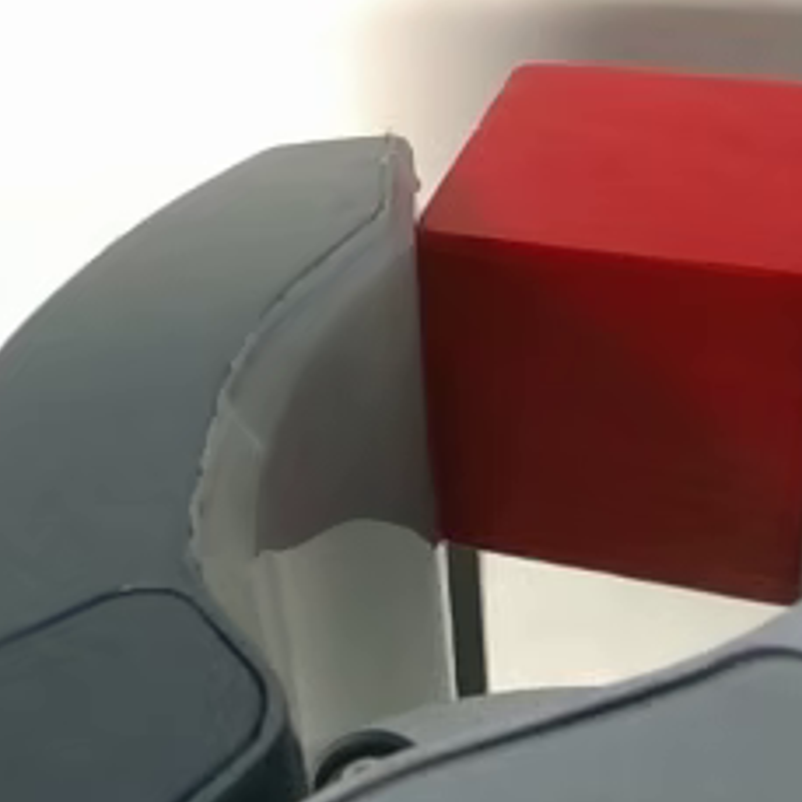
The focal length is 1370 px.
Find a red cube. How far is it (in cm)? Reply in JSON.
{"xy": [632, 232], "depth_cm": 11.9}
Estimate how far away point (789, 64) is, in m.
0.20
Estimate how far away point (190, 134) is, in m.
0.23
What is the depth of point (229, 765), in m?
0.07
